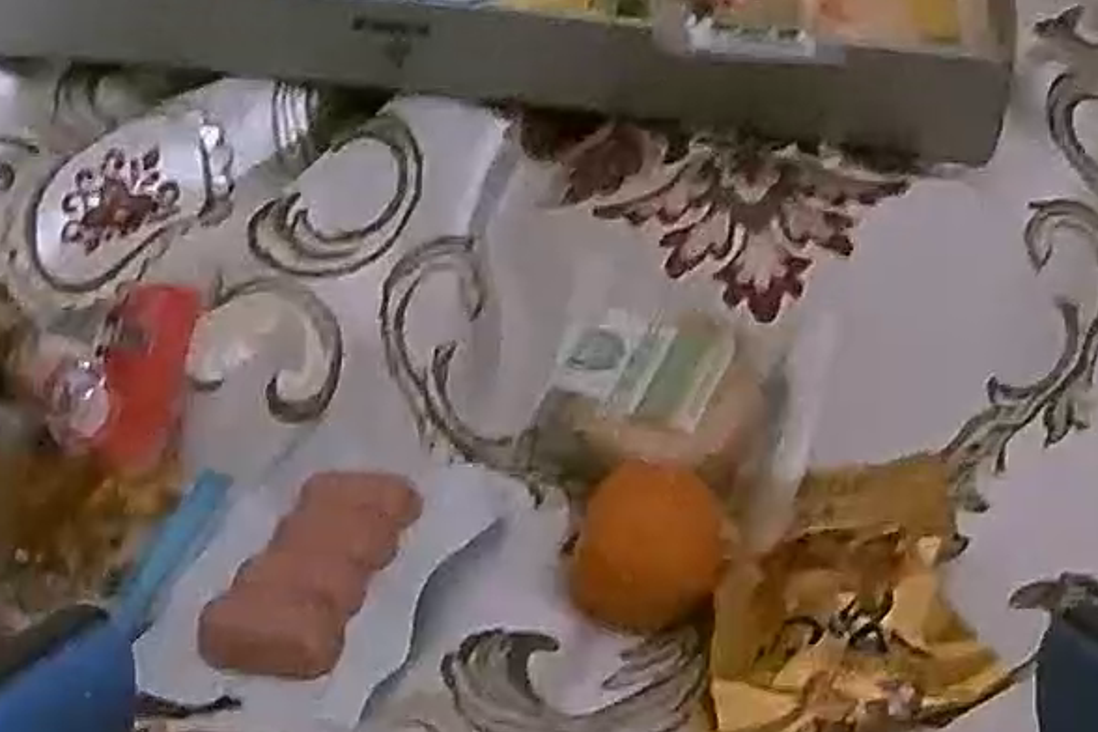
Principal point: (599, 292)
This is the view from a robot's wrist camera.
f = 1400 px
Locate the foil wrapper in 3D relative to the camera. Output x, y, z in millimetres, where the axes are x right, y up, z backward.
(52, -72, -288)
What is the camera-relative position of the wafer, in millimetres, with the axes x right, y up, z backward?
(-60, -65, -299)
